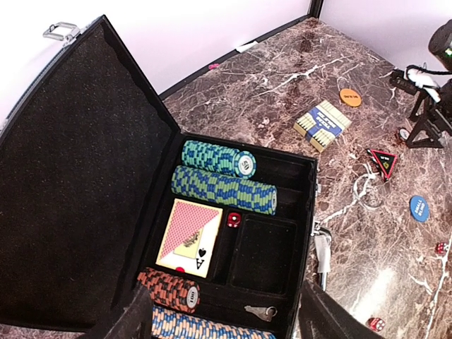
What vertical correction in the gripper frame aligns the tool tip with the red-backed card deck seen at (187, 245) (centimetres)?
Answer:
Down 11.5 cm.
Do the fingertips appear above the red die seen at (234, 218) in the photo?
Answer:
No.
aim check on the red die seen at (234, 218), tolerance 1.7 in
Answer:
No.
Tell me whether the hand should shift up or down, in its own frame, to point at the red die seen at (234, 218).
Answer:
Down.
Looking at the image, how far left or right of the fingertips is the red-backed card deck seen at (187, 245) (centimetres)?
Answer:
Left 4.4 cm.
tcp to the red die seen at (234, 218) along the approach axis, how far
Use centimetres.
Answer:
~19.7 cm.
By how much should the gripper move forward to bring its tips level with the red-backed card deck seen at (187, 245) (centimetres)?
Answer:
~16.4 cm.
